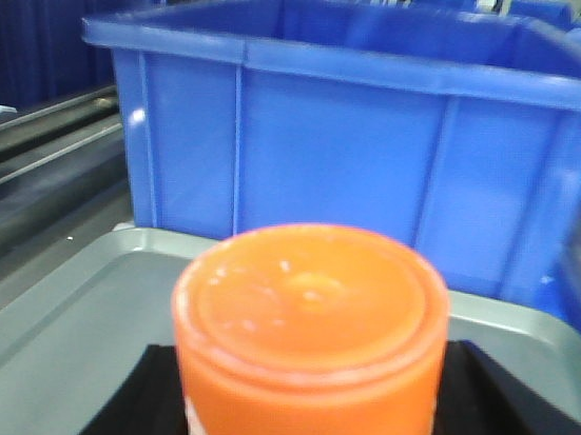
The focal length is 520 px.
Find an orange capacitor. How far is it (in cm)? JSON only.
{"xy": [312, 337], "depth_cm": 7.7}
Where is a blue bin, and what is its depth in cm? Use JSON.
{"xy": [366, 138], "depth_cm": 34.7}
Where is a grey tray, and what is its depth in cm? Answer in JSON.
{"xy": [61, 317], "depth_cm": 33.3}
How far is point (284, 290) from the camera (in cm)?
8.5
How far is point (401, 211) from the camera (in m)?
0.367
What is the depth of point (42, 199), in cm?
45.1
